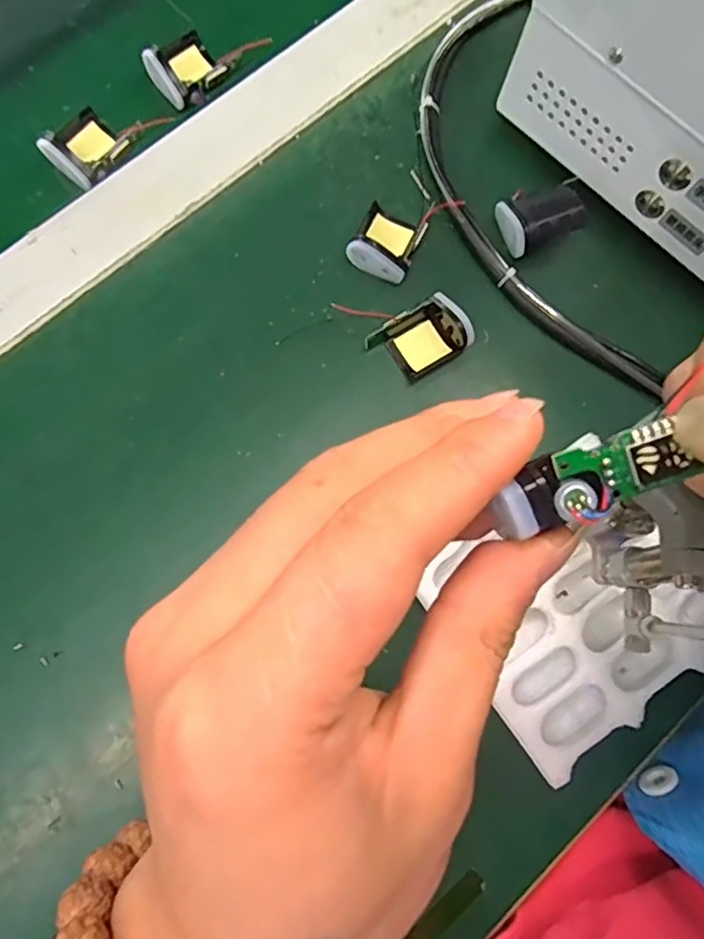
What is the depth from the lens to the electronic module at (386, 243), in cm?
35.3
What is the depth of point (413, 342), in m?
0.33
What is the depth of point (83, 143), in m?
0.35
